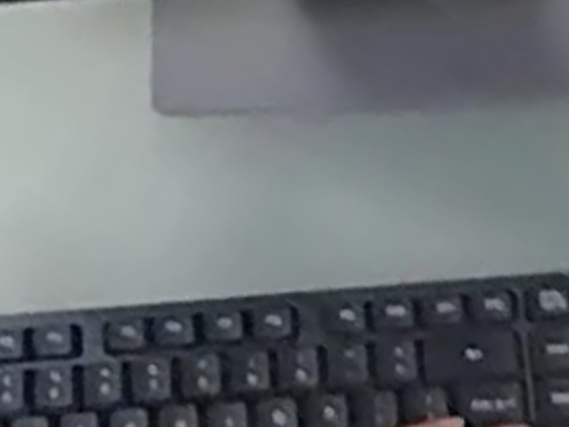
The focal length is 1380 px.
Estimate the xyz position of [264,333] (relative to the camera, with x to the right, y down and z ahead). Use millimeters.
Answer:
(-8, 46, 536)

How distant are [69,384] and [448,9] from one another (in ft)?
0.752

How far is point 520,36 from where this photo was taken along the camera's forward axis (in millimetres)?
601

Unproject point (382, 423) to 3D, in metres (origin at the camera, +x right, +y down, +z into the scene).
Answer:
(0.037, 0.080, 0.518)

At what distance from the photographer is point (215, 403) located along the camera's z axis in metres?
0.528

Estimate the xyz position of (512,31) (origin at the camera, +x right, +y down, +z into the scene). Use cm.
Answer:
(9.8, -7.8, 60.2)

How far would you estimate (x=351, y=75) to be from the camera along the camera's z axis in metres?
0.617

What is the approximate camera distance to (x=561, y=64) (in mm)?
598

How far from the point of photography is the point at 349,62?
61.5cm

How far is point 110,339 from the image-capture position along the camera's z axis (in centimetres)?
54.1

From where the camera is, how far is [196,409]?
0.527 metres

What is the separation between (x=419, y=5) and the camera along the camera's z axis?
607 mm

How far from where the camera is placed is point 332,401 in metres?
0.524

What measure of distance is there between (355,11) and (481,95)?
0.066 meters

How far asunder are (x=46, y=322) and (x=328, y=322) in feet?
0.368
